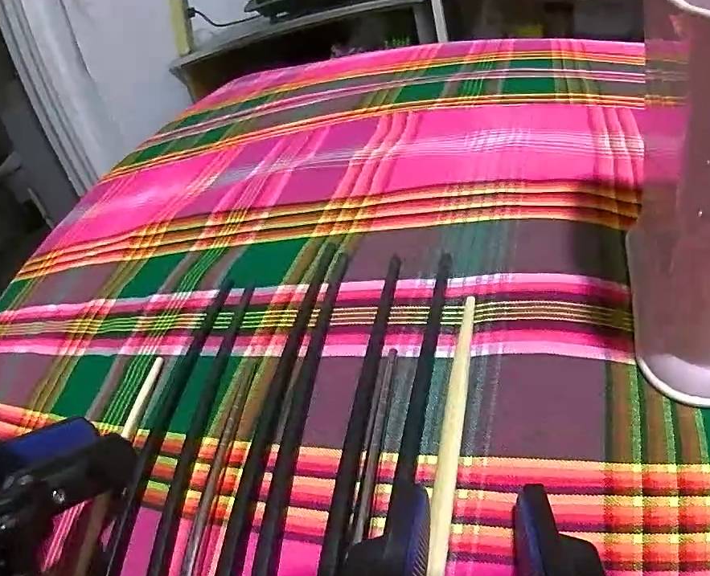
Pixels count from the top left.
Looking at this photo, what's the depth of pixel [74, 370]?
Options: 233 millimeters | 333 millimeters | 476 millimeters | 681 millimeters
233 millimeters
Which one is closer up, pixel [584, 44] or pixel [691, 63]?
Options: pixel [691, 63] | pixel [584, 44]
pixel [691, 63]
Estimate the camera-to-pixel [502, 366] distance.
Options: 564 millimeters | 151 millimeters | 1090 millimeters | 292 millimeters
151 millimeters
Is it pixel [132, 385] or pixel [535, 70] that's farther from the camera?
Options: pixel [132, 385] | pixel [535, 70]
pixel [535, 70]
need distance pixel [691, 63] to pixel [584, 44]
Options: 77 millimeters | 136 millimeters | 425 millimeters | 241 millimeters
425 millimeters
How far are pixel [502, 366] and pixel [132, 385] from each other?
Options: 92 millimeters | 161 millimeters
161 millimeters
